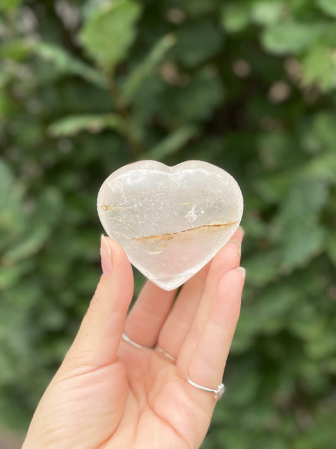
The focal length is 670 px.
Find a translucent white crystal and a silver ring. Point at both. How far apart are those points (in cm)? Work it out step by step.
Translucent white crystal: pixel (170, 216), depth ≈ 29.2 cm
Silver ring: pixel (214, 391), depth ≈ 29.7 cm
Gap in the image plane ≈ 8.0 cm
Depth gap = 29.7 − 29.2 = 0.5 cm
Distance = √(gap in the image plane² + depth gap²) = √(8.0² + 0.5²) = 8.0 cm
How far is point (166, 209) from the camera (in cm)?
29.2
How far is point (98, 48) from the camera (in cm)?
33.9
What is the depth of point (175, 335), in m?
0.329
